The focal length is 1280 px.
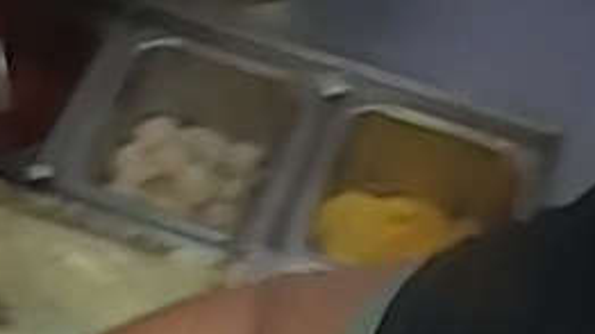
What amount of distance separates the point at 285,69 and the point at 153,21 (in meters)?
0.112

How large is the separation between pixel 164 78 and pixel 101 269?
0.181 m

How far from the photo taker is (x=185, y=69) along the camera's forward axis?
0.978m

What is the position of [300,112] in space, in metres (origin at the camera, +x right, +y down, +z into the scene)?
(0.002, -0.041, 0.970)

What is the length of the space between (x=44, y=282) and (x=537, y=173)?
38.1cm

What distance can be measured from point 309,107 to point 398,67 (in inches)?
2.92

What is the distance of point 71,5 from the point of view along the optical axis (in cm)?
99.3

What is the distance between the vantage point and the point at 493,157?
0.975 m

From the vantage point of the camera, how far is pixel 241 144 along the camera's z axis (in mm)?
1004

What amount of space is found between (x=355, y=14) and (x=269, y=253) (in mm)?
193

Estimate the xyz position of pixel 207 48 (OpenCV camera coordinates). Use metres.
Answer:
(-0.068, -0.089, 0.964)

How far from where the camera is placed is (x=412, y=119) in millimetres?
954

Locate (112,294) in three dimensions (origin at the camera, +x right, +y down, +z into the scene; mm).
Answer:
(-131, 90, 899)

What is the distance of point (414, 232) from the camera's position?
100.4cm

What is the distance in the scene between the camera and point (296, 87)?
0.954 meters

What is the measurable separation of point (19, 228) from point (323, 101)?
0.242m

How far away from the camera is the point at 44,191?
861 mm

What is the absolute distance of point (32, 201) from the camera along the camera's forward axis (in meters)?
0.863
